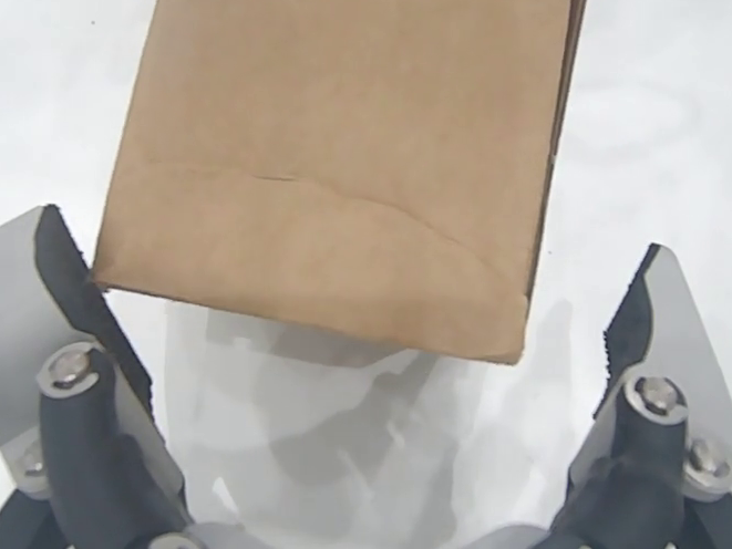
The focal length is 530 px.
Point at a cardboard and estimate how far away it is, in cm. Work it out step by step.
Pixel: (343, 123)
Opposite edges: (156, 5), (566, 87)
Size in pixels = sqrt((566 - 156)^2 + (87 - 5)^2) = 418 px
True size ≈ 8.6 cm
Depth = focal length * true size / size in pixels = 530 * 8.6 / 418 = 10.9 cm
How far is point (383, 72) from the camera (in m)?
0.106
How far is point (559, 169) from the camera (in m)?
0.200
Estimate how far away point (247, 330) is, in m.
0.169
